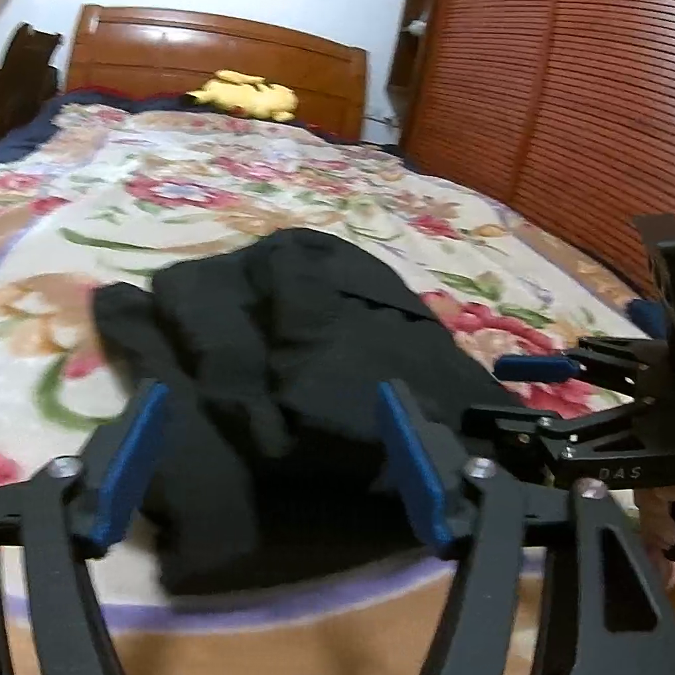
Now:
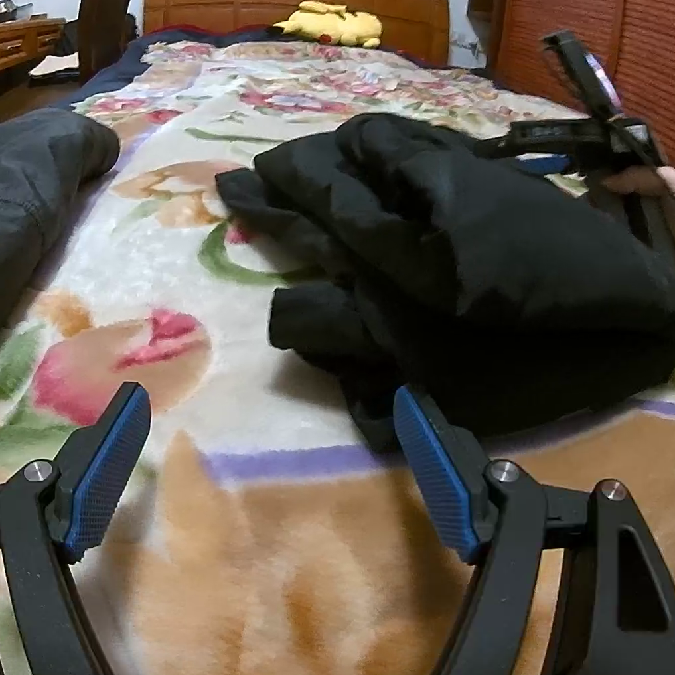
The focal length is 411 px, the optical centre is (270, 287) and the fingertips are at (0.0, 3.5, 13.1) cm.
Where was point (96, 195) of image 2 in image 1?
out of view
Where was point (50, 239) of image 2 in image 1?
out of view
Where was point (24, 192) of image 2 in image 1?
out of view
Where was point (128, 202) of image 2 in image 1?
out of view
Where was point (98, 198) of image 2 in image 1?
out of view
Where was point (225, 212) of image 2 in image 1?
[73, 340]
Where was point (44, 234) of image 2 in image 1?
out of view
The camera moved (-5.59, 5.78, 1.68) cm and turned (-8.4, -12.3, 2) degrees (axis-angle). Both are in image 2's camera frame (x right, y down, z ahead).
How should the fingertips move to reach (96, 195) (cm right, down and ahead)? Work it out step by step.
Match in image 1: out of view, so can't triangulate
Depth ≈ 32.1 cm
Right of the camera ≈ -14.7 cm
Down from the camera ≈ -7.8 cm
Offset = (right, down, depth) - fingertips = (-14.7, -7.8, 32.1) - (0.0, 3.5, 13.1) = (-14.7, -11.3, 19.0) cm
Between the fingers? no
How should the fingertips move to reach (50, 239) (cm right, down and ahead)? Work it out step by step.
Match in image 1: out of view, so can't triangulate
Depth ≈ 22.4 cm
Right of the camera ≈ -13.4 cm
Down from the camera ≈ -2.9 cm
Offset = (right, down, depth) - fingertips = (-13.4, -2.9, 22.4) - (0.0, 3.5, 13.1) = (-13.4, -6.4, 9.3) cm
Between the fingers? no
